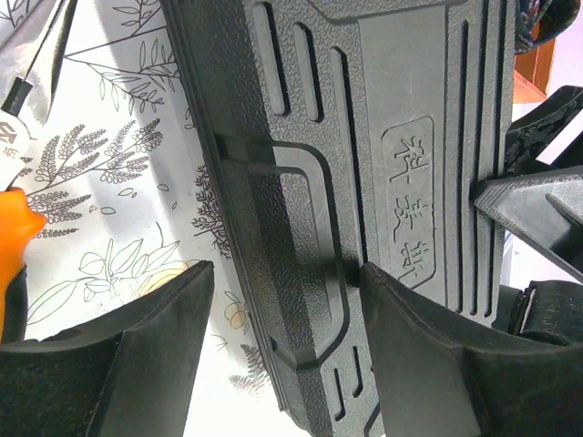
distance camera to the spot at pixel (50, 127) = 121 millimetres
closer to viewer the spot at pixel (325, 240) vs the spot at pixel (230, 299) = the spot at pixel (325, 240)
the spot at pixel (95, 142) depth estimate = 132 millimetres
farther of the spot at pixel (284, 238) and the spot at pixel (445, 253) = the spot at pixel (445, 253)
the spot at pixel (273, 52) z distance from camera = 103 millimetres
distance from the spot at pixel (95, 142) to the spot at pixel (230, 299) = 102 millimetres
